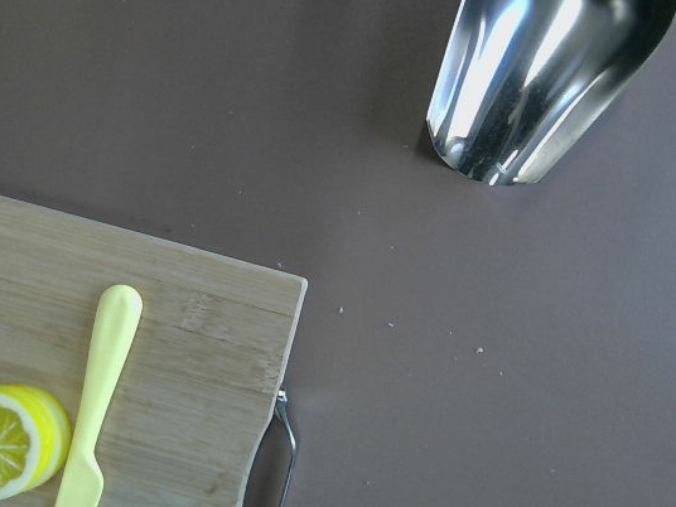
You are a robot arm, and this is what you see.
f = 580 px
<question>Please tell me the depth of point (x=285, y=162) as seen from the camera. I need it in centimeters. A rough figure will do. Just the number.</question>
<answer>33</answer>
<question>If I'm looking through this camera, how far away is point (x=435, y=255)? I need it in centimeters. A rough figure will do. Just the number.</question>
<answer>33</answer>
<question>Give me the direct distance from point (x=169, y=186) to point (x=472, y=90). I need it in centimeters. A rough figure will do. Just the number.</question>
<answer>17</answer>
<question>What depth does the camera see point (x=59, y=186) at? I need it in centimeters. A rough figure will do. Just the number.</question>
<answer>34</answer>
